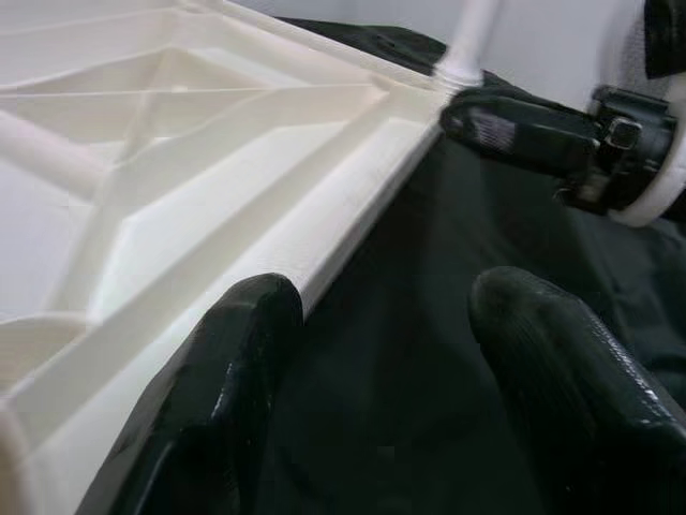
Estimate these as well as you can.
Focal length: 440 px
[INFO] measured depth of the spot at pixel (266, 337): 7.2 centimeters.
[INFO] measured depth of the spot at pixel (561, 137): 18.8 centimeters.
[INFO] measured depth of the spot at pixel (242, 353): 6.5 centimeters.
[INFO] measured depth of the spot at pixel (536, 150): 19.3 centimeters.
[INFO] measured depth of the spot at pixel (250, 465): 6.6 centimeters.
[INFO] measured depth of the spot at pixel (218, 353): 6.4 centimeters.
